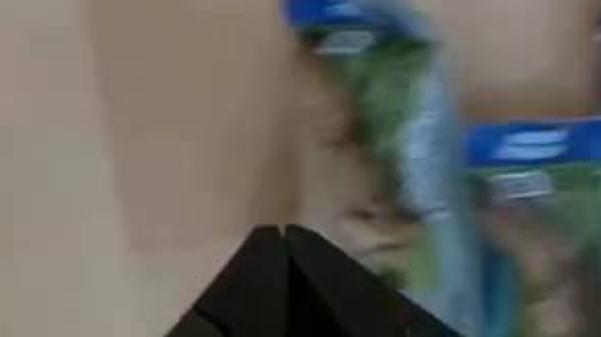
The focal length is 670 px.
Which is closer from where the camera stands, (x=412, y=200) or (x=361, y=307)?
(x=361, y=307)

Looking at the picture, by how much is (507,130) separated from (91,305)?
11.2 cm

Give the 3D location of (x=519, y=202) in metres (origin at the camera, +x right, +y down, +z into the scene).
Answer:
(0.050, 0.008, 0.161)

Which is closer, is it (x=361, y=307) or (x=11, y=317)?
(x=361, y=307)

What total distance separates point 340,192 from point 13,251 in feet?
0.278

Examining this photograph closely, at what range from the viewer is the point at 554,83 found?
0.171m

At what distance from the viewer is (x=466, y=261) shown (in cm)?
16.1

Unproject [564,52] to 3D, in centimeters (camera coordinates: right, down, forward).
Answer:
(6.4, -2.9, 17.0)

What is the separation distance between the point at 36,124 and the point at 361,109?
0.078 meters

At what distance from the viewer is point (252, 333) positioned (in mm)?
68

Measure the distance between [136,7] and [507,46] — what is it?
0.295 ft

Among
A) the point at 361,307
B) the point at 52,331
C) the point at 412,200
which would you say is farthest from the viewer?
the point at 52,331

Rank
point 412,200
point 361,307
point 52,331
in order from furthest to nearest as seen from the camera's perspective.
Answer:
point 52,331
point 412,200
point 361,307

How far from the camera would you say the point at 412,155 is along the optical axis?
0.487ft

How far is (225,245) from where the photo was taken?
0.563 feet

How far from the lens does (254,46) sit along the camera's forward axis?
0.158 meters

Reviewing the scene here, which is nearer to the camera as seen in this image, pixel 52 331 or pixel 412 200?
pixel 412 200

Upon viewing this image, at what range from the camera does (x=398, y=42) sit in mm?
150

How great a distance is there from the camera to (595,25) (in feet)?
0.554

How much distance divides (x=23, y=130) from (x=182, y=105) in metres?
0.040

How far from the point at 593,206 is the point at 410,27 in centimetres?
5.9

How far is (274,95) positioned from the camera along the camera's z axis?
6.39 inches

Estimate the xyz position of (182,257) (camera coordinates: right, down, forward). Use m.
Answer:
(-0.031, 0.023, 0.171)
